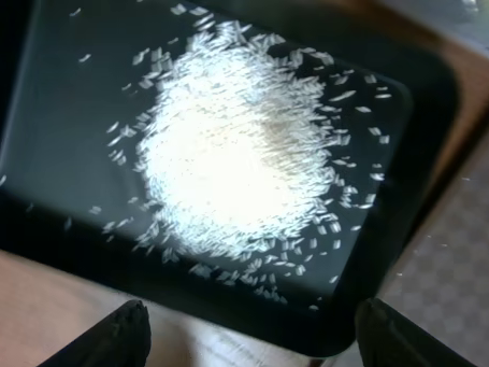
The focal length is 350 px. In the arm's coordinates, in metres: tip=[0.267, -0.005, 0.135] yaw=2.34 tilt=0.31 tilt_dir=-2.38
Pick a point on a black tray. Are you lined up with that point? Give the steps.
Black tray: pixel (6, 100)
Where the gripper would land: (248, 213)
Gap right in the image ≈ -0.157 m
Gap up in the image ≈ 0.074 m
Image right, in the arm's axes = (cos(yaw), sin(yaw)) = (cos(2.34), sin(2.34)) = (-0.696, 0.718)
Image up, in the arm's axes = (-sin(yaw), cos(yaw)) = (-0.718, -0.696)
Move = gap right × image right + gap up × image up = -0.157 × (-0.696, 0.718) + 0.074 × (-0.718, -0.696) = (0.056, -0.164) m
Goal = tip + move = (0.267, -0.005) + (0.056, -0.164) = (0.323, -0.169) m
Distance to move = √(0.056² + (-0.164)²) = 0.173 m
Lined up (within 0.02 m)? 0.173 ≥ 0.02, so no
